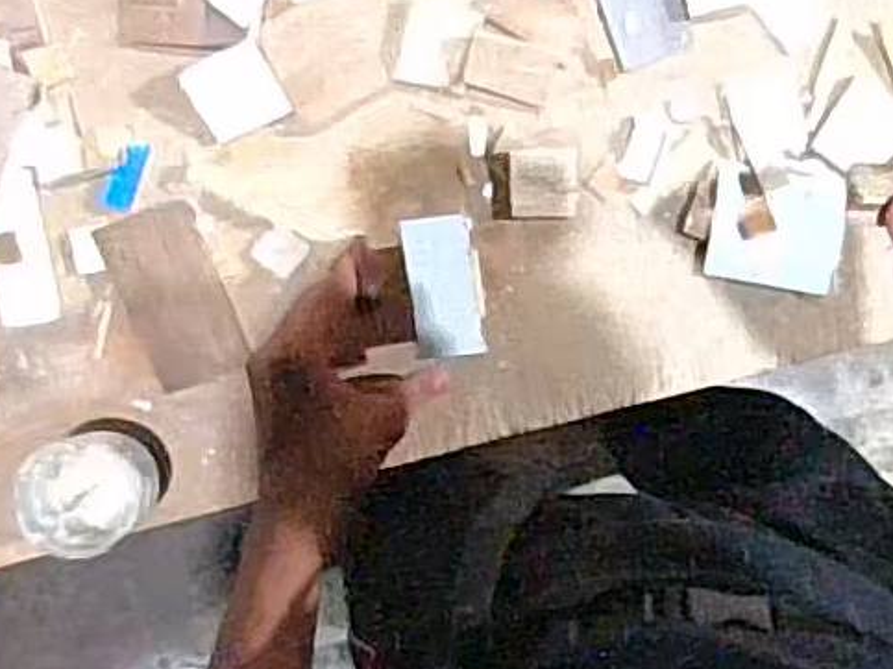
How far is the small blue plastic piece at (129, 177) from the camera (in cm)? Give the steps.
Opposite edges: (134, 143), (114, 212)
Physical size ~ 4.4 cm
Size in pixels = sqrt((134 - 114)**2 + (212 - 143)**2) = 72 px
Focal length ~ 1050 px
Distance = focal length * physical size / size in pixels = 1050 * 4.4 / 72 = 64.2 cm
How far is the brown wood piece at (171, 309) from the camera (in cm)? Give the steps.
Opposite edges: (135, 212), (210, 382)
Physical size ~ 11.6 cm
Size in pixels = sqrt((210 - 135)**2 + (382 - 212)**2) = 186 px
Distance = focal length * physical size / size in pixels = 1050 * 11.6 / 186 = 65.5 cm
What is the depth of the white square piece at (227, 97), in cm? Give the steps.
Opposite edges: (212, 53), (255, 133)
Physical size ~ 5.5 cm
Size in pixels = sqrt((255 - 212)**2 + (133 - 53)**2) = 91 px
Distance = focal length * physical size / size in pixels = 1050 * 5.5 / 91 = 63.5 cm
